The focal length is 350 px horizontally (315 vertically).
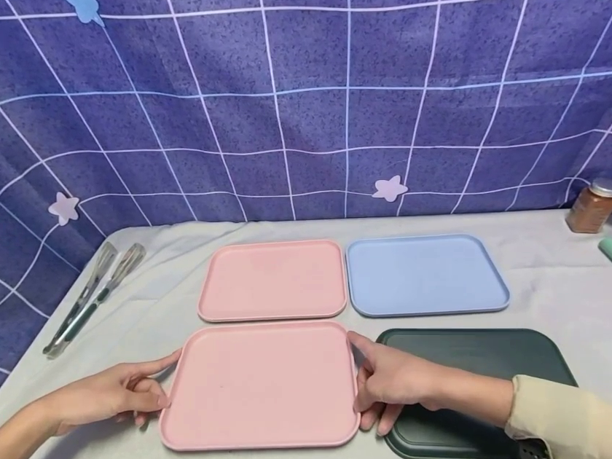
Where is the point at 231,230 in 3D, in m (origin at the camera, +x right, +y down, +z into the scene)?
(-0.148, 0.003, 0.698)

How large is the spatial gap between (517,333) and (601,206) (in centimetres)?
29.4

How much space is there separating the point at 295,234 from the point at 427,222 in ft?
0.848

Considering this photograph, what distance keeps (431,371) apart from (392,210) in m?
0.388

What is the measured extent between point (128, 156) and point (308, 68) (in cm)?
35.9

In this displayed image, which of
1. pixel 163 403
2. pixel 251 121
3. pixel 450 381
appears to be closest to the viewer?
pixel 450 381

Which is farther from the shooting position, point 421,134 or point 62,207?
point 62,207

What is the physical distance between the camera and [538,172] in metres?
0.590

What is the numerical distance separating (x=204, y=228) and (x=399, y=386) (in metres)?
0.502

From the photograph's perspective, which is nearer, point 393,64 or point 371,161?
point 393,64

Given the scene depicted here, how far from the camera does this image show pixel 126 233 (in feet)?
2.430

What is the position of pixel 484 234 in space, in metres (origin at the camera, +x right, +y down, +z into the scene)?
(0.327, 0.009, 0.632)

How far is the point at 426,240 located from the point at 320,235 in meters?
0.195

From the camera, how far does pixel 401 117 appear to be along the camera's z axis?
51.1 cm

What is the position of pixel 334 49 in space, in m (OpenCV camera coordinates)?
(0.037, -0.258, 0.437)

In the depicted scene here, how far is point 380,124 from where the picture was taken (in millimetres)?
524

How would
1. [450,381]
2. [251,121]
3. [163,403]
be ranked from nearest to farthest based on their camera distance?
[450,381] < [163,403] < [251,121]

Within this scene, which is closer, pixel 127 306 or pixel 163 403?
pixel 163 403

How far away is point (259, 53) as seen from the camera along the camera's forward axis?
44.1cm

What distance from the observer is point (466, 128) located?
51.1 cm

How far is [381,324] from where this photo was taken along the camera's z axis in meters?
0.501

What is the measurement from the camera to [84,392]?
38.9cm

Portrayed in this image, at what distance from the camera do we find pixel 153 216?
28.62 inches
